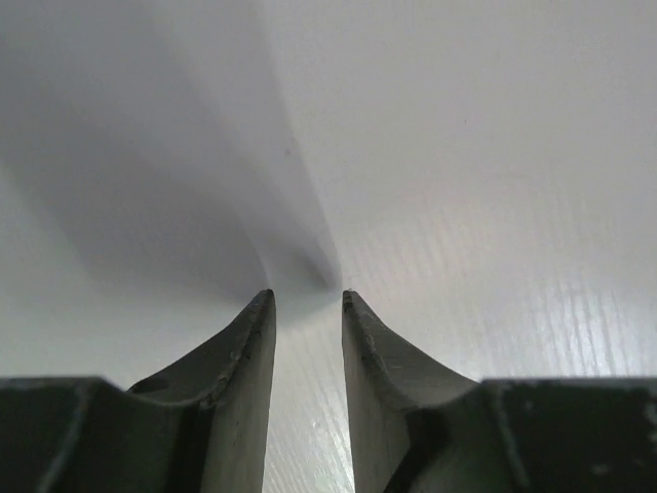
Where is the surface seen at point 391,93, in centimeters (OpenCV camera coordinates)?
(2.0, -4.9, 14.1)

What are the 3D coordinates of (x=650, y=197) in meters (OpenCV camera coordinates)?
(0.127, -0.019, 0.177)

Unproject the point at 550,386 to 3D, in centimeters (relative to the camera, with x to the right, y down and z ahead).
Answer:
(1.7, 1.1, 3.5)

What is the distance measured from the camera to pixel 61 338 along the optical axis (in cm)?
13.9

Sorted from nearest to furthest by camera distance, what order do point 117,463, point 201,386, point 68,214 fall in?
point 117,463, point 201,386, point 68,214

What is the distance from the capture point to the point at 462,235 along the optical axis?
163 mm

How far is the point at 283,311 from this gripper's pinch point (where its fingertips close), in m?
0.011

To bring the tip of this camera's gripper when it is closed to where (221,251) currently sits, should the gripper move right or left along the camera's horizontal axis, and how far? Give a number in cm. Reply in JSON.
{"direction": "left", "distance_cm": 2.8}

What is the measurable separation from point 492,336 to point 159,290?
5.06 inches

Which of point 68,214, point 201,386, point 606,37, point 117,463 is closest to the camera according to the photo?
point 117,463

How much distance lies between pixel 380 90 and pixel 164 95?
66 mm

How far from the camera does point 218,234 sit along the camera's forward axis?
14.2cm

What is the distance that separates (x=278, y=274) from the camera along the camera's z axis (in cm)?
15.0

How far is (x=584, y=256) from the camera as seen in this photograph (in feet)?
0.585

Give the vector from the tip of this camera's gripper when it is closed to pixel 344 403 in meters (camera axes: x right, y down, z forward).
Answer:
(0.013, 0.043, 0.023)

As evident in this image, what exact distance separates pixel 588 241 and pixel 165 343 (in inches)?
6.48

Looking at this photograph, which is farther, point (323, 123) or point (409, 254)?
point (409, 254)

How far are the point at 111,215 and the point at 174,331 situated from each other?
44mm

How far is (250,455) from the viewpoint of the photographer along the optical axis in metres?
0.088

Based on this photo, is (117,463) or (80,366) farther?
(80,366)

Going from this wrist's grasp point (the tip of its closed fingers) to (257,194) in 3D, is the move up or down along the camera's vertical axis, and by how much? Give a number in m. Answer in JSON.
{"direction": "up", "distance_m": 0.035}

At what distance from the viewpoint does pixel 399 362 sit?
0.284ft

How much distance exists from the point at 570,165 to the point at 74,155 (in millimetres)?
167

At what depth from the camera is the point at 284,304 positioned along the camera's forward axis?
15.4 cm

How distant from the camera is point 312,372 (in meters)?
0.165

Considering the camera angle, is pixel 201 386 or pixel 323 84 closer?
pixel 201 386

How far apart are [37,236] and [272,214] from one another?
7.1cm
